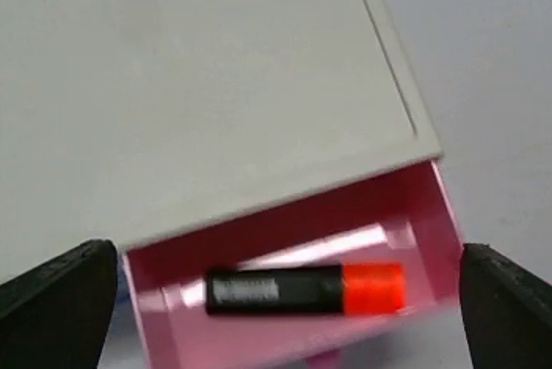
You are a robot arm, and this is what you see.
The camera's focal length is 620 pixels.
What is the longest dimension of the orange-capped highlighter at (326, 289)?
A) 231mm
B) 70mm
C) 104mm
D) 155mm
C) 104mm
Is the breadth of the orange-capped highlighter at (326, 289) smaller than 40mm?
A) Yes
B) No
A) Yes
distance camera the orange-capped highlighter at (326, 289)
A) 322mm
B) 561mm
A) 322mm
